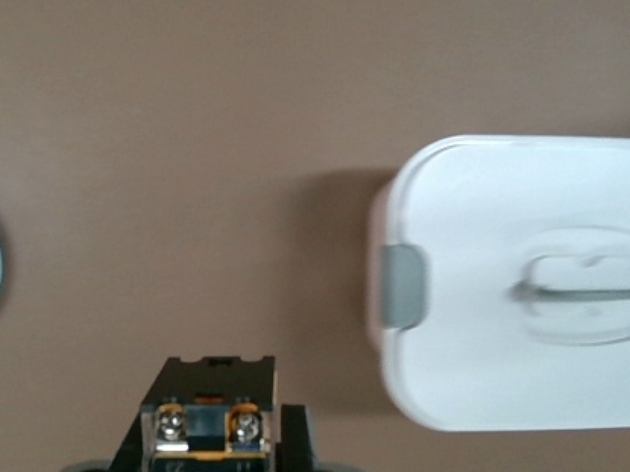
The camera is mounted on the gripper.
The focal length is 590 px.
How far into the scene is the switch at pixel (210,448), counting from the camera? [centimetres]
11.5 centimetres.

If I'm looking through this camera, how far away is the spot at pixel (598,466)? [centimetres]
67.5 centimetres.

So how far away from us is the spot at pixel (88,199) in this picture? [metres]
0.560 metres.

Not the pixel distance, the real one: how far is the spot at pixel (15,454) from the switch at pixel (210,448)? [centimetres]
55.1 centimetres.

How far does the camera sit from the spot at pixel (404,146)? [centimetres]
61.7 centimetres.

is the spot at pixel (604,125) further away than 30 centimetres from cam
Yes.

